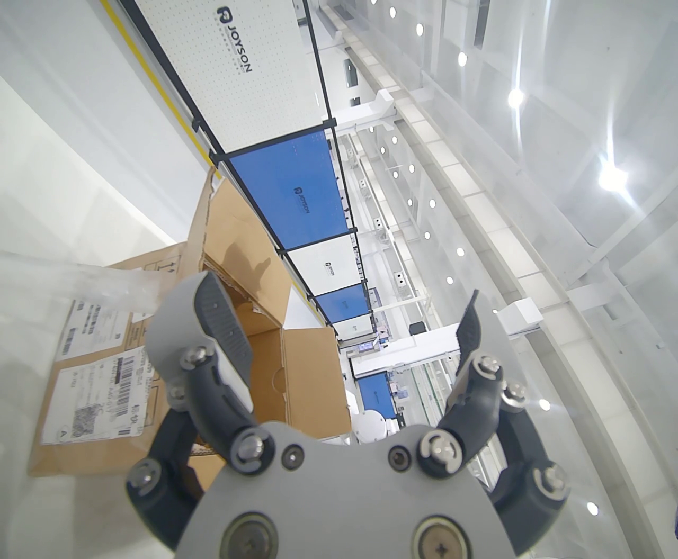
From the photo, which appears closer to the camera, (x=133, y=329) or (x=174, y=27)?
(x=133, y=329)

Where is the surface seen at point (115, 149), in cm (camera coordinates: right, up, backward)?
(-121.4, 68.5, -125.0)

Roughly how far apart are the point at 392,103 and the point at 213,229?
757.9cm

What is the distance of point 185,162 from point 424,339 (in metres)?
5.697

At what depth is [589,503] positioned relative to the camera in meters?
3.964

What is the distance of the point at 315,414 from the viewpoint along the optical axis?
476 mm

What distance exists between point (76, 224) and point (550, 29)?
5548 millimetres

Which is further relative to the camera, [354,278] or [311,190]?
[354,278]

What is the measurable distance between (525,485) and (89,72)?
208.5 cm

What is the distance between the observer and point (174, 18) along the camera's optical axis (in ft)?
4.911

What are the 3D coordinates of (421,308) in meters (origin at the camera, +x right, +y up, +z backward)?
(2.093, -0.807, -7.034)

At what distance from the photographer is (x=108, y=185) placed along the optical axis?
1.289ft

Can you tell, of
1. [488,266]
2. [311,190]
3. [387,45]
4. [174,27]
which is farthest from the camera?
[387,45]

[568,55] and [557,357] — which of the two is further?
[557,357]

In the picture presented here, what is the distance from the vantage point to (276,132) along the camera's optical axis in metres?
2.216

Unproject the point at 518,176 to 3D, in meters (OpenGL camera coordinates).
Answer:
(3.232, 1.948, -4.634)

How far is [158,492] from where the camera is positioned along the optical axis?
0.062m

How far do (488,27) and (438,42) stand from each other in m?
1.264

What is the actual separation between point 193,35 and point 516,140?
5.113 m

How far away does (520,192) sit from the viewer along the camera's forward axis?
470.9 centimetres

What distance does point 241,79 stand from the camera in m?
1.859

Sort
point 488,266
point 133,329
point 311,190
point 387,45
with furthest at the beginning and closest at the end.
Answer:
1. point 387,45
2. point 488,266
3. point 311,190
4. point 133,329

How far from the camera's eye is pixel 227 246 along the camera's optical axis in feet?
1.225
